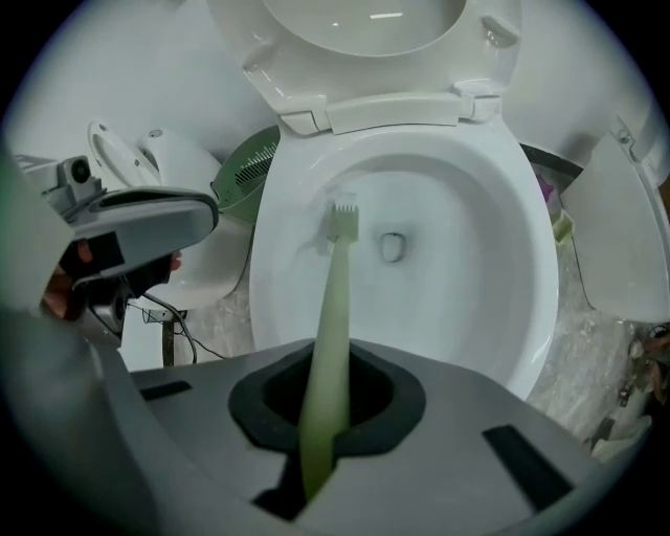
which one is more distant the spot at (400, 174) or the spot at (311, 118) The spot at (400, 174)
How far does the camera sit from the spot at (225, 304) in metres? 0.706 metres
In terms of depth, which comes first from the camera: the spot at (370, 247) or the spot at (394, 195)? The spot at (394, 195)
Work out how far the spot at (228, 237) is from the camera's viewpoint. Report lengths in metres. 0.573 metres
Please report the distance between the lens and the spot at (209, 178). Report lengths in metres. 0.444 metres
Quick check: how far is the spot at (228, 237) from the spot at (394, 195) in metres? 0.619 metres
